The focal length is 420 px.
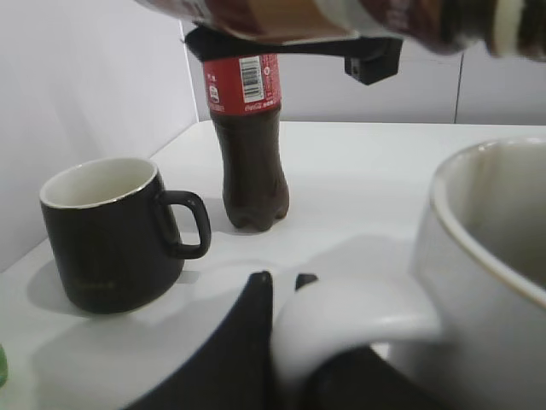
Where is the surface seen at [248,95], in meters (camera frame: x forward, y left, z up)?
(0.321, 0.019, 0.073)

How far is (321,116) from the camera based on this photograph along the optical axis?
2.140 feet

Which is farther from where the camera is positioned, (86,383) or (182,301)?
(182,301)

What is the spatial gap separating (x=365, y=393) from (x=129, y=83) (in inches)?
19.86

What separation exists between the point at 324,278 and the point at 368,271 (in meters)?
0.03

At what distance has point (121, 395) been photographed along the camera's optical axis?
24.3cm

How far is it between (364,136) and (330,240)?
246 millimetres

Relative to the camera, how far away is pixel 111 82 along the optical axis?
0.47 m

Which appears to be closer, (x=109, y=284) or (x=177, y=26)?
(x=109, y=284)

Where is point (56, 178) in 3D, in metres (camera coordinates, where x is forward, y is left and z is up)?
(0.311, 0.159, 0.009)

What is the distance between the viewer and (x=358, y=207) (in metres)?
0.40

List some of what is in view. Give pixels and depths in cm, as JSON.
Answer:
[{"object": "cola bottle", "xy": [252, 144], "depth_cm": 34.1}, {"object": "black mug", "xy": [110, 234], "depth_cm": 27.9}]

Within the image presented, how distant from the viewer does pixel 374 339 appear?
0.07 m

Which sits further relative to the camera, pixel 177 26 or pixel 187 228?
pixel 177 26

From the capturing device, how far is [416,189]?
0.43 m

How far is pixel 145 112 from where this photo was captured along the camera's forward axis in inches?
21.31

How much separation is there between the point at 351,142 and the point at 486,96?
205 mm

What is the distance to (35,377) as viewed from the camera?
258mm
